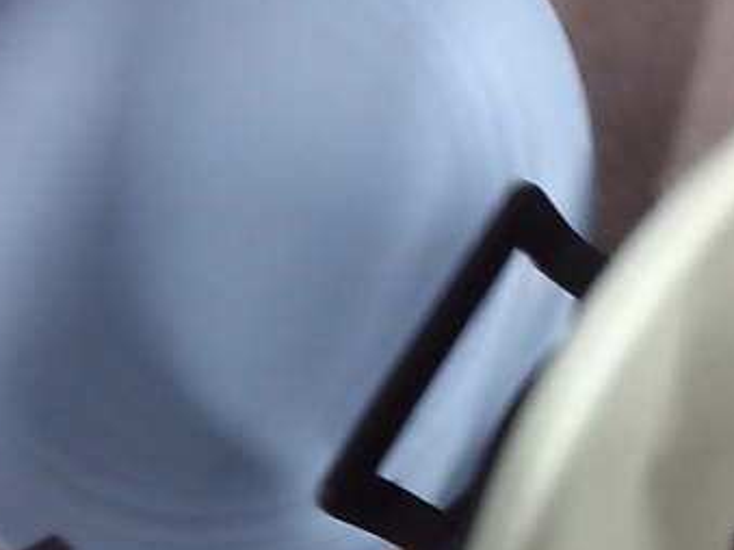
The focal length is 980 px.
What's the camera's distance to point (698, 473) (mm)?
152
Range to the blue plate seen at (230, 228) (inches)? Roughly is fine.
11
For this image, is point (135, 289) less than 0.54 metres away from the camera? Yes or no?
yes
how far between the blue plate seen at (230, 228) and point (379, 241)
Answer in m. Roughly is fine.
0.05
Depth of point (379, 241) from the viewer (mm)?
293
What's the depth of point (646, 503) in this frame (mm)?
143
